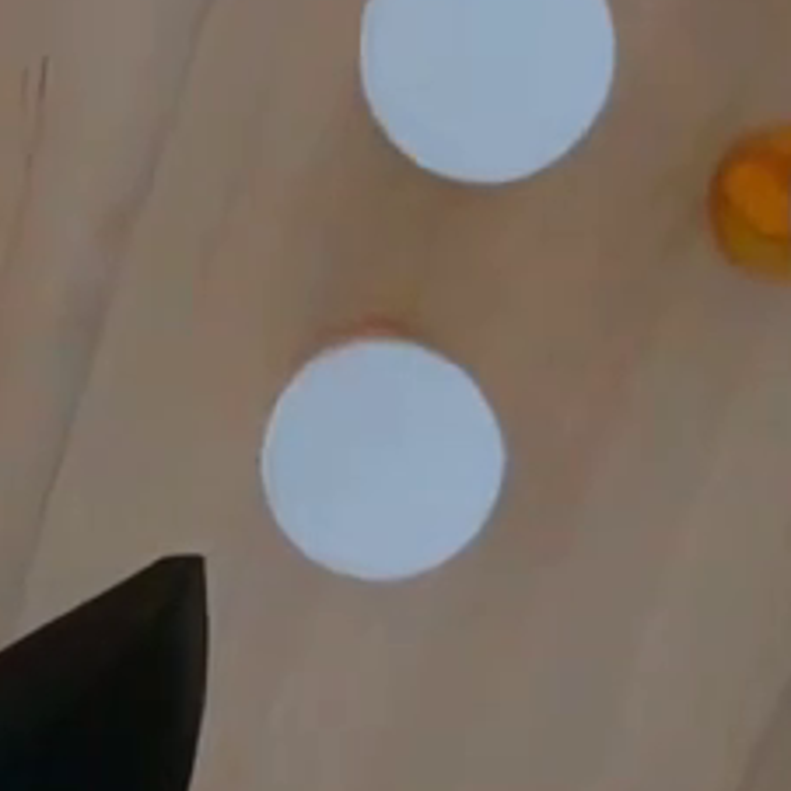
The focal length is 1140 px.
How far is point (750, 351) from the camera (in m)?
0.289
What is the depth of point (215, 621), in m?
0.286
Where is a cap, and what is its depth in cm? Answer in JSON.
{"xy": [386, 460], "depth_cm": 21.2}
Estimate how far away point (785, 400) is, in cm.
29.3
